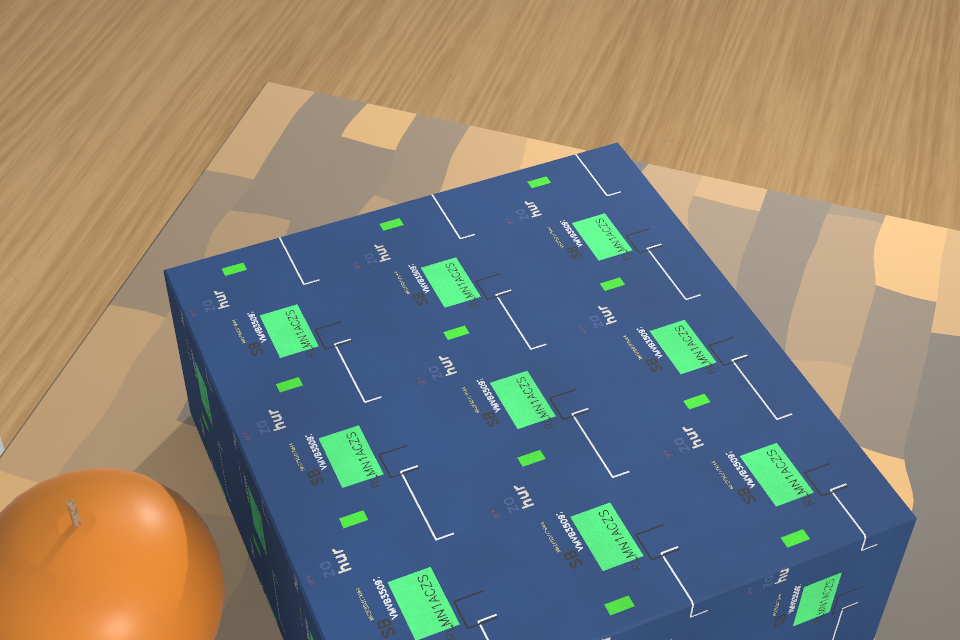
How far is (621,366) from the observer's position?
49.8 centimetres

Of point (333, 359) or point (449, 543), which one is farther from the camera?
point (333, 359)

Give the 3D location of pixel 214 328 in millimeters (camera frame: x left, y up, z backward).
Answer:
(89, -3, -508)

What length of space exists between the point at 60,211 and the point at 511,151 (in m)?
1.179

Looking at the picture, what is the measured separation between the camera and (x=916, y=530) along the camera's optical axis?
1.799 ft

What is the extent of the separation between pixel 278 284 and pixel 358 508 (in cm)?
10.1

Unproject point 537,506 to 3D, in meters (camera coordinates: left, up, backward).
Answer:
(-0.017, -0.056, -0.458)

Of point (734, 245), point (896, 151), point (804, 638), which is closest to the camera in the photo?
point (804, 638)

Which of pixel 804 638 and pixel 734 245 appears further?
pixel 734 245

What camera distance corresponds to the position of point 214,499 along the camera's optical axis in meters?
0.555

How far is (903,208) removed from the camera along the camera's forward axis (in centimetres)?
178.1

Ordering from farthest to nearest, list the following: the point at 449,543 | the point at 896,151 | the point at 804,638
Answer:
the point at 896,151 > the point at 804,638 > the point at 449,543

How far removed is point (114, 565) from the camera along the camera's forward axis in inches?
17.70

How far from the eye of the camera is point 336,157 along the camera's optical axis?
2.268ft

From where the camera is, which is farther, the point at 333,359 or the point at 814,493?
the point at 333,359

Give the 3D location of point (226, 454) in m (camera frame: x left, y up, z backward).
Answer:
(0.085, -0.045, -0.511)

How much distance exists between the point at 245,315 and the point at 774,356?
0.581 ft

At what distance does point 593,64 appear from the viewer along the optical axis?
6.470 feet

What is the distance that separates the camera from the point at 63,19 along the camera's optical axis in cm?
203.0

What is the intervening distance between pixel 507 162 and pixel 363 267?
0.583 ft

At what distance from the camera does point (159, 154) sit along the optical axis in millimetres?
1835

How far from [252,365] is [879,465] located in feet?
0.783
